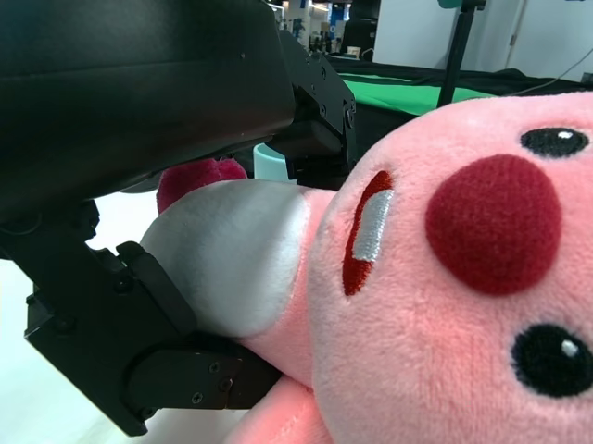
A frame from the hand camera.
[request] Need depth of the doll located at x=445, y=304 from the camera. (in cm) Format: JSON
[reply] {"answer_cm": 5.8}
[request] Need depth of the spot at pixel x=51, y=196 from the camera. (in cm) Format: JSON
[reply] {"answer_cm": 6.3}
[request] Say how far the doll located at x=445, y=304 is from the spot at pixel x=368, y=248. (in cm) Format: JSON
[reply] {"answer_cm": 1.7}
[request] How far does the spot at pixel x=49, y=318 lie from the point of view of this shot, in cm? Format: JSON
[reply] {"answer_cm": 7.2}
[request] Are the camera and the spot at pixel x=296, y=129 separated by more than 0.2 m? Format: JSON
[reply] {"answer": false}
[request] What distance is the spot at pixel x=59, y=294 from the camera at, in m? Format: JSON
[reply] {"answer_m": 0.073}
